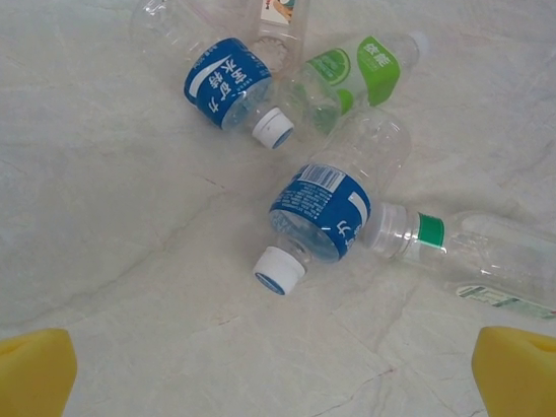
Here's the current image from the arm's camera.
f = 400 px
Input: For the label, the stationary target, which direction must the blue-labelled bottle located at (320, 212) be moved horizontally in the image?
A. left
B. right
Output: A.
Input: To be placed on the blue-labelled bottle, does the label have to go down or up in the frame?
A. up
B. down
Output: B.
